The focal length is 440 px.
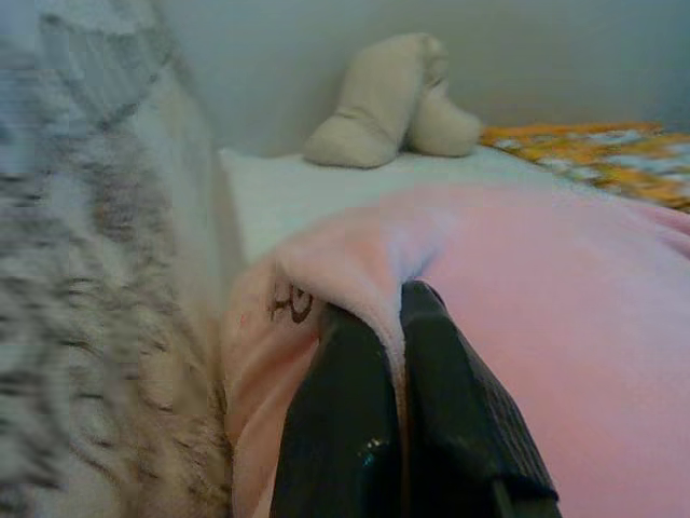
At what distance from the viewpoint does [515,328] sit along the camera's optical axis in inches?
4.29

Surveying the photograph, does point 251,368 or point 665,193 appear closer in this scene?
point 251,368

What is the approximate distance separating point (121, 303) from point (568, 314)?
167 mm

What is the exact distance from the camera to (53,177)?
164 millimetres

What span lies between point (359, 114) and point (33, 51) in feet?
2.608

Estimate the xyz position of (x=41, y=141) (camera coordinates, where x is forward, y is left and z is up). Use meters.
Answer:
(0.166, 0.118, 0.047)

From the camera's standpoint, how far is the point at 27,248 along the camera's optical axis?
13.0cm

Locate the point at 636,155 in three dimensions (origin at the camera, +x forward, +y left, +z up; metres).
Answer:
(1.079, -0.736, 0.270)

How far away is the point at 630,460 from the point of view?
0.085 meters

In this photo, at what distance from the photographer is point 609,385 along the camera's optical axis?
100mm

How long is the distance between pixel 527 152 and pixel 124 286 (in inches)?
42.09

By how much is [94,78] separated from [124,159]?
0.053 meters

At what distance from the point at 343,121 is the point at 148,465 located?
870 mm

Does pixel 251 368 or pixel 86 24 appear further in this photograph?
pixel 86 24

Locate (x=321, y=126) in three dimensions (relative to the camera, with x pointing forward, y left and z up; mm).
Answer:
(952, 54, 299)

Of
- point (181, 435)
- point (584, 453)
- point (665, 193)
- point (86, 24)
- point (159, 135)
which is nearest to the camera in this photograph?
point (584, 453)

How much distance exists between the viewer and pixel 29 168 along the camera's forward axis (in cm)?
15.0

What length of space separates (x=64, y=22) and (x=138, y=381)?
0.215 metres

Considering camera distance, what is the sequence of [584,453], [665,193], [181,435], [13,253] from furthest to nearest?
[665,193], [181,435], [13,253], [584,453]

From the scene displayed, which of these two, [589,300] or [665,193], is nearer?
[589,300]

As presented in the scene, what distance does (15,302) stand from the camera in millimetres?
114

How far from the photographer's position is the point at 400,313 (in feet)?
0.251

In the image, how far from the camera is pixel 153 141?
0.368 metres
